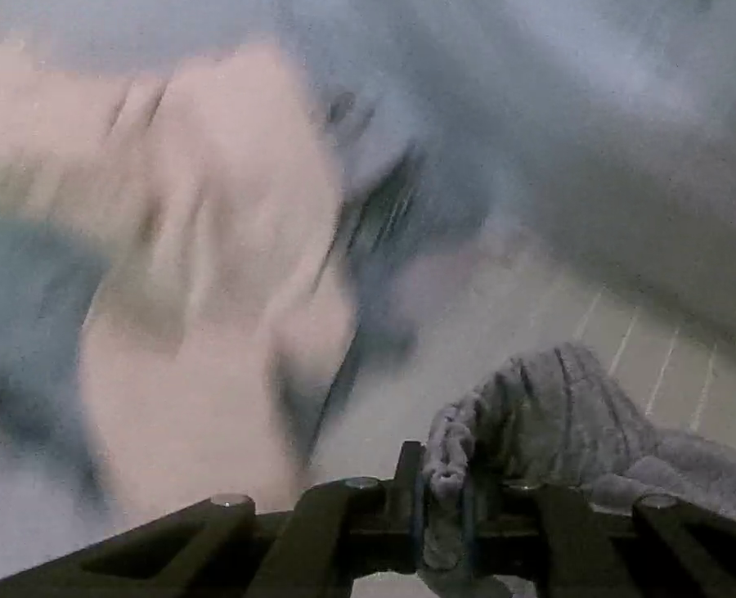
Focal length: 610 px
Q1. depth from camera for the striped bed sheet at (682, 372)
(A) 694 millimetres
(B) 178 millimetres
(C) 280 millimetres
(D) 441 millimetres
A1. D

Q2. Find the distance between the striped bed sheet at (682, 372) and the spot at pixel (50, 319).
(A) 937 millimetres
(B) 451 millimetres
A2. B

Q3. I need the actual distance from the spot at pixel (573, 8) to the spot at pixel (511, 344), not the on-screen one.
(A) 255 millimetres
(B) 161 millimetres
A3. A

